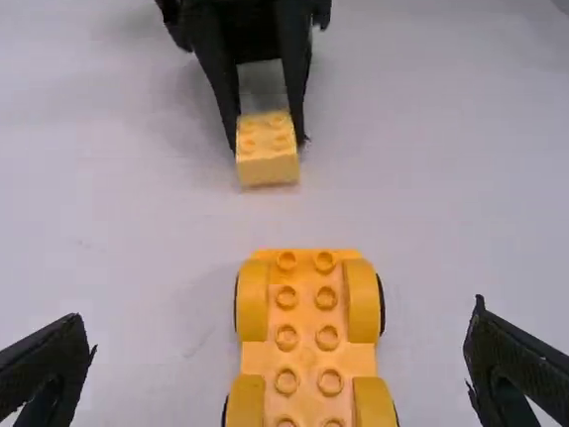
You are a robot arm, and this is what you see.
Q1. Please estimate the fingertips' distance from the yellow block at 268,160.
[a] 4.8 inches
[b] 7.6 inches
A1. a

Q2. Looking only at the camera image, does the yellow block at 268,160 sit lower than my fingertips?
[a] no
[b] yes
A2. a

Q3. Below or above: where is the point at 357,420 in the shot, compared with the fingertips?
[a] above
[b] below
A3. b

